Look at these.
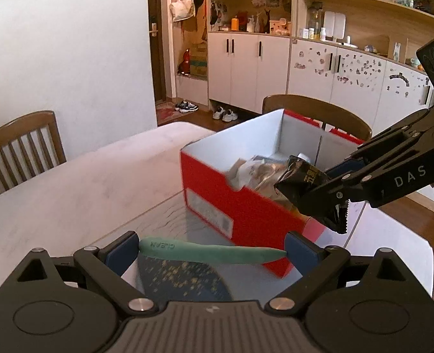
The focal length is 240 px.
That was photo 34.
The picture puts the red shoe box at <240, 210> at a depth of 12 inches.
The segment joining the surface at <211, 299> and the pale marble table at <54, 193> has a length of 15 inches.
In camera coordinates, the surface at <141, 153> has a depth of 22 inches.
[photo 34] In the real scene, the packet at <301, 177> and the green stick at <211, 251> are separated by 4 inches, point to point.
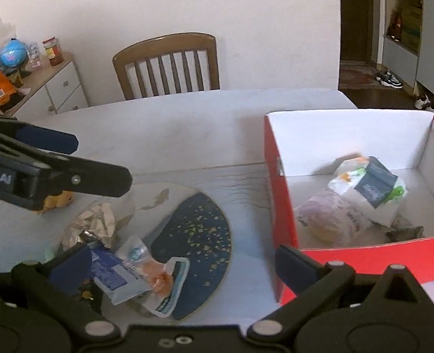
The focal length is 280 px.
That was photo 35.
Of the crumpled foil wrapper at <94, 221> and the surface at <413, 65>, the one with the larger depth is the surface at <413, 65>.
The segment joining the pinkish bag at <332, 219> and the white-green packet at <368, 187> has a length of 3 inches.
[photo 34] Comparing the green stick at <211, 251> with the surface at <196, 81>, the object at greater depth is the surface at <196, 81>.
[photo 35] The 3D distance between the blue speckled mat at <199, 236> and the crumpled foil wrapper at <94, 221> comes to 5 inches.
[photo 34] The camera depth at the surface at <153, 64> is 111 inches.
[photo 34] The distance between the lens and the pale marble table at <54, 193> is 17 inches.
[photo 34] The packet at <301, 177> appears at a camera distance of 7 inches.
